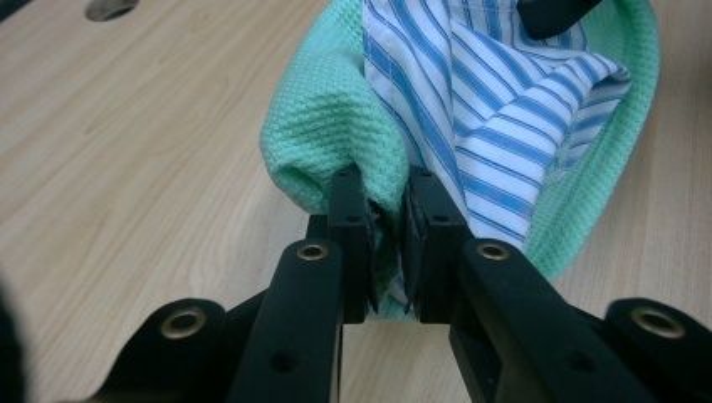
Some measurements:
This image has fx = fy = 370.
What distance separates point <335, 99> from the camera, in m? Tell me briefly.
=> The distance from the camera to point <335, 99> is 0.099 m.
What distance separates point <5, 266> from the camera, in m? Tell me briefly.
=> The distance from the camera to point <5, 266> is 0.202 m.
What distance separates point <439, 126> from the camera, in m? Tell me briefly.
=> The distance from the camera to point <439, 126> is 0.107 m.
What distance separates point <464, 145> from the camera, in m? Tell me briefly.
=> The distance from the camera to point <464, 145> is 0.116 m.
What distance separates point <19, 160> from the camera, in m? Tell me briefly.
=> The distance from the camera to point <19, 160> is 0.242 m.
